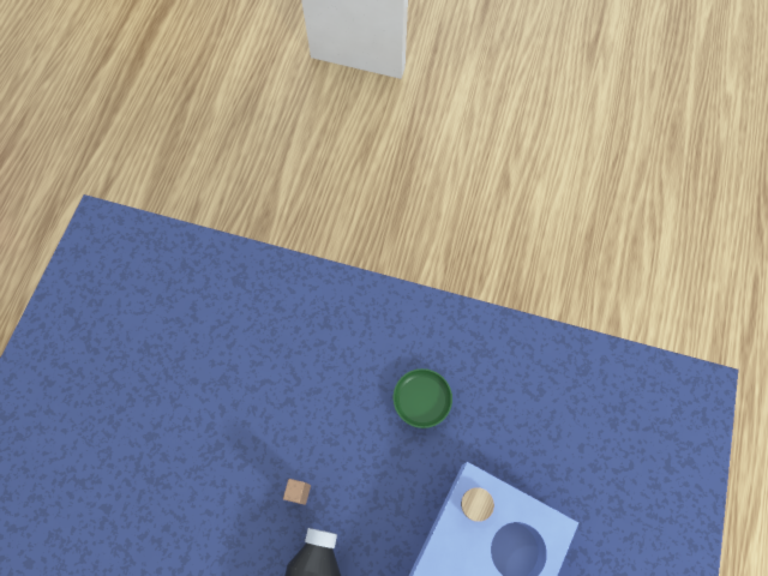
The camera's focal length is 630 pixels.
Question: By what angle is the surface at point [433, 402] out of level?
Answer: 0°

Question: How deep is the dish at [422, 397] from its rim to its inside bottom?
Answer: 1.0 centimeters

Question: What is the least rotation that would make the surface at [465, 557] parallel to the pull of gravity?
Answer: 90°

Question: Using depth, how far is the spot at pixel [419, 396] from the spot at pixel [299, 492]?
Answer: 17.0 centimeters

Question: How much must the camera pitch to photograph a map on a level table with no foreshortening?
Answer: 20°

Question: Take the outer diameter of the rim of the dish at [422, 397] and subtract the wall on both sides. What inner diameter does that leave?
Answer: 6.2 centimeters

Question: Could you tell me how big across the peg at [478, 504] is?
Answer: 3.1 centimeters

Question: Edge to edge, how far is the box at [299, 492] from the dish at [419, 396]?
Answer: 11.9 centimeters

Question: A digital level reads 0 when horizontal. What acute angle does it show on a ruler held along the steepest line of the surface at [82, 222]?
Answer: 0°

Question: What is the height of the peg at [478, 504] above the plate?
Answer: 1.0 centimeters

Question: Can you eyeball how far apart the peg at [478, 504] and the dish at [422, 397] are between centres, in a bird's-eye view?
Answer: 12.3 centimeters

